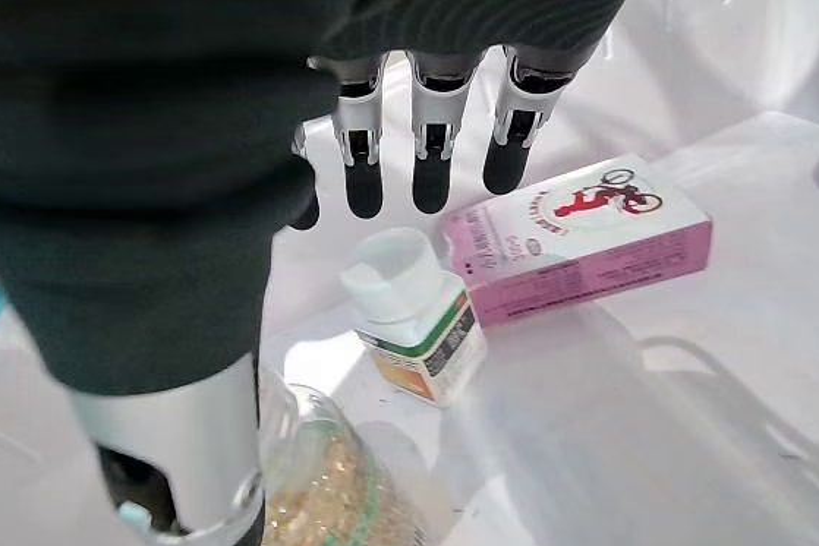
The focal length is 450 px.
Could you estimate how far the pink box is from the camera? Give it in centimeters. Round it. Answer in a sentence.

Measured from the camera, the pink box is 18 cm away.

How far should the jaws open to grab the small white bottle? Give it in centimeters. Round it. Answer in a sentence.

The span of the small white bottle from edge to edge is 5 cm.

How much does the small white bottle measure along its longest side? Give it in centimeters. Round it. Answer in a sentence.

A ruler laid along the small white bottle would read about 7 cm.

